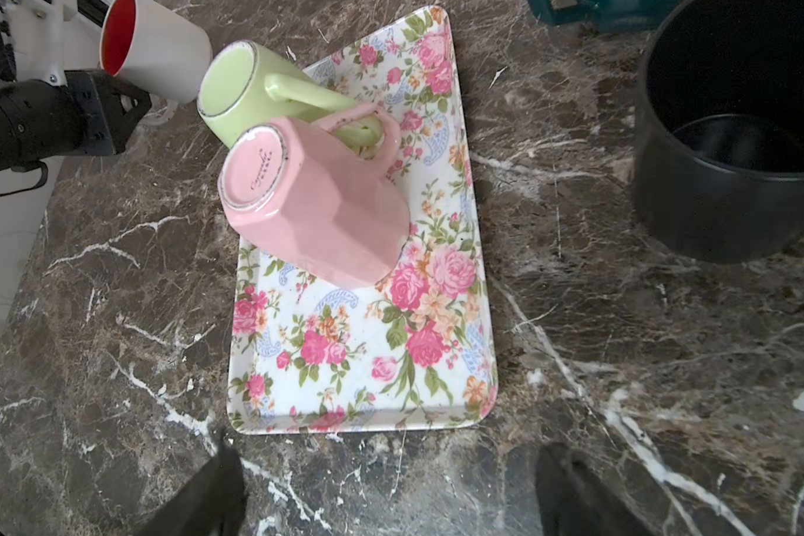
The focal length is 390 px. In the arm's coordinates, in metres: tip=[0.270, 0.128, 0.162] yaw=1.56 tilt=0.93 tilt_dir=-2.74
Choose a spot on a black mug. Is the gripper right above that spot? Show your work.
Black mug: pixel (781, 137)
Spot straight below the gripper: (521, 431)
Error right in the image ≈ 0.140 m
Error up in the image ≈ 0.130 m
Image right, in the arm's axes = (cos(yaw), sin(yaw)) = (cos(1.56), sin(1.56)) = (0.011, 1.000)
Image up, in the arm's axes = (-sin(yaw), cos(yaw)) = (-1.000, 0.011)
Move = error right × image right + error up × image up = 0.140 × (0.011, 1.000) + 0.130 × (-1.000, 0.011) = (-0.128, 0.141) m
Goal = tip + move = (0.270, 0.128) + (-0.128, 0.141) = (0.142, 0.269) m
Length of the move = √((-0.128)² + 0.141²) = 0.190 m
Lined up (within 0.02 m)? 0.190 ≥ 0.02, so no
